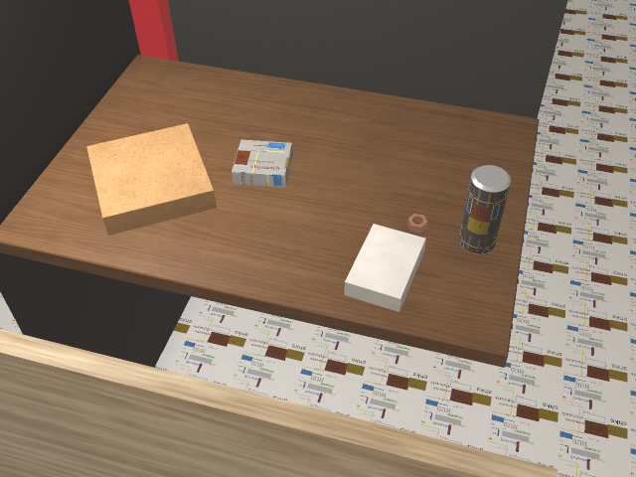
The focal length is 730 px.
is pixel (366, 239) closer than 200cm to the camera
Yes.
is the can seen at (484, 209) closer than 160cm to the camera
Yes.
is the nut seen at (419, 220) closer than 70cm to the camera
No.
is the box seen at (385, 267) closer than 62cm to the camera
No.
